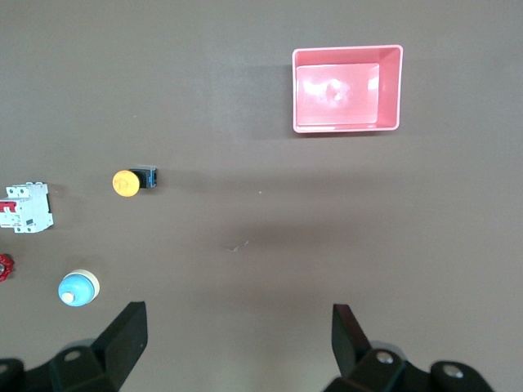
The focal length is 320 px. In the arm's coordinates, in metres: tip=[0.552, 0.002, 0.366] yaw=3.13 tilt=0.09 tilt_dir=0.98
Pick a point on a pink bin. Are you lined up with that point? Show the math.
Pink bin: at (347, 87)
Where the gripper would land: (265, 190)
Offset right in the picture ≈ 0.129 m
Offset up in the picture ≈ 0.163 m
Picture right, in the arm's axes = (cos(yaw), sin(yaw)) = (cos(3.13), sin(3.13)) = (-1.000, 0.012)
Picture up, in the arm's axes = (-sin(yaw), cos(yaw)) = (-0.012, -1.000)
Move = offset right × picture right + offset up × picture up = 0.129 × (-1.000, 0.012) + 0.163 × (-0.012, -1.000) = (-0.131, -0.161) m
Goal = tip + move = (0.552, 0.002) + (-0.131, -0.161) = (0.421, -0.159) m
Distance to move = √((-0.131)² + (-0.161)²) = 0.208 m
Lined up (within 0.02 m)? 0.208 ≥ 0.02, so no
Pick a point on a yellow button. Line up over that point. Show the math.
Yellow button: at (126, 181)
Where the gripper would land: (265, 190)
Offset right in the picture ≈ -0.197 m
Offset up in the picture ≈ 0.028 m
Picture right, in the arm's axes = (cos(yaw), sin(yaw)) = (cos(3.13), sin(3.13)) = (-1.000, 0.012)
Picture up, in the arm's axes = (-sin(yaw), cos(yaw)) = (-0.012, -1.000)
Move = offset right × picture right + offset up × picture up = -0.197 × (-1.000, 0.012) + 0.028 × (-0.012, -1.000) = (0.197, -0.030) m
Goal = tip + move = (0.552, 0.002) + (0.197, -0.030) = (0.749, -0.028) m
Distance to move = √(0.197² + (-0.030)²) = 0.199 m
Lined up before moving (within 0.02 m)? 0.199 ≥ 0.02, so no
